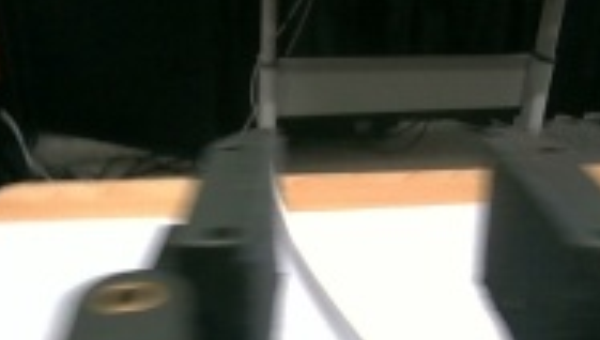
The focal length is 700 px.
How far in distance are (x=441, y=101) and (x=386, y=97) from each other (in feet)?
0.546

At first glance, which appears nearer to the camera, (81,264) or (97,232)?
(81,264)

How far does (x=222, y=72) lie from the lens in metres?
2.088

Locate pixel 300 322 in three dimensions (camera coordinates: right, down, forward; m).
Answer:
(0.000, 0.082, 0.371)

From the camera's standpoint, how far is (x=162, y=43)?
203.8 cm

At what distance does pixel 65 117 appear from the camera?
214.2 cm

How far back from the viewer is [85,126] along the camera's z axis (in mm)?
2151

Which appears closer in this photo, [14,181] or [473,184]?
[473,184]

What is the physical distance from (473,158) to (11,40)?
1.437 meters

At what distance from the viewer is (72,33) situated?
2035 mm

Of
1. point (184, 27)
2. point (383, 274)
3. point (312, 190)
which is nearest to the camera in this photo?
point (383, 274)

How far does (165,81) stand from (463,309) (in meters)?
1.792

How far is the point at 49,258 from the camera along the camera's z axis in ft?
1.386

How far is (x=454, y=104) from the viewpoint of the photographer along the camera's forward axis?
6.710 feet

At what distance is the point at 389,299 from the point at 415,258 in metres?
0.051

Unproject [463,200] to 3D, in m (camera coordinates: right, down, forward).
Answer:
(0.127, 0.024, 0.532)

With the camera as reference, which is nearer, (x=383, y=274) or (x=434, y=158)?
(x=383, y=274)

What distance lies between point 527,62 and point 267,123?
0.775 meters

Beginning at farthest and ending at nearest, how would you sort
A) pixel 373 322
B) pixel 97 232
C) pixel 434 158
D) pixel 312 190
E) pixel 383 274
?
1. pixel 434 158
2. pixel 312 190
3. pixel 97 232
4. pixel 383 274
5. pixel 373 322

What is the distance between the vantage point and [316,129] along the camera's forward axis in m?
2.326

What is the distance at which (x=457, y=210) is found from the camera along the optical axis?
1.634ft

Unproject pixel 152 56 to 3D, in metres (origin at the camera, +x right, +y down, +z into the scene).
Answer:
(-0.420, -0.323, 2.053)

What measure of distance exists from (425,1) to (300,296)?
1987 millimetres
